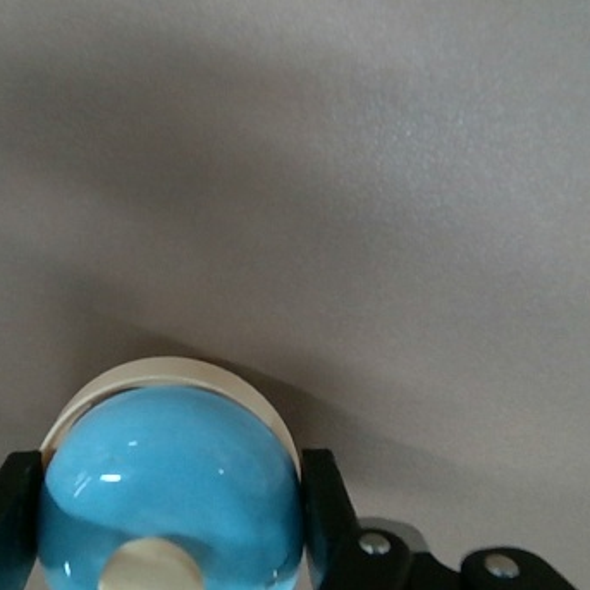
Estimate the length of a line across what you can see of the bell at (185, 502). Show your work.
True size: about 5.3 cm
Opposite edges: (42, 502), (300, 502)
Size in pixels = 300 - 42 = 258 px
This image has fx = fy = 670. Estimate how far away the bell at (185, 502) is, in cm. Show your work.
Distance = focal length * true size / size in pixels = 670 * 5.3 / 258 = 13.8 cm
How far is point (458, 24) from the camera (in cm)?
14.9
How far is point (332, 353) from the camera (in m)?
0.164
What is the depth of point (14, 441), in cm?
17.4
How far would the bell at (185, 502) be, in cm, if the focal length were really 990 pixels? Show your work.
Distance = focal length * true size / size in pixels = 990 * 5.3 / 258 = 20.3 cm
